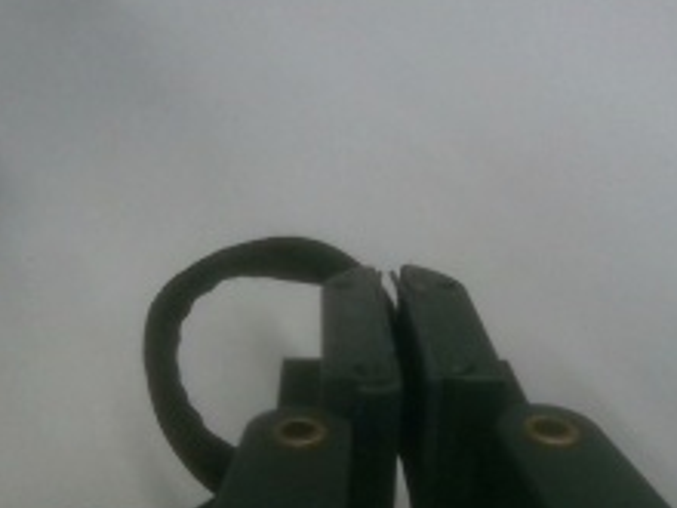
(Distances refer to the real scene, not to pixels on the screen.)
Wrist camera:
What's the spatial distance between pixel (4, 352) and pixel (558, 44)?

Around 17.5 cm

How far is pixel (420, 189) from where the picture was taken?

Around 17.6 cm

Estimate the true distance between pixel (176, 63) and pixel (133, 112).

Around 2.2 cm

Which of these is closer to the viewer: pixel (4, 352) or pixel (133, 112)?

Pixel (4, 352)

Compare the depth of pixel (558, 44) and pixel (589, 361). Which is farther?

Pixel (558, 44)

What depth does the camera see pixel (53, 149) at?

Around 18.8 cm

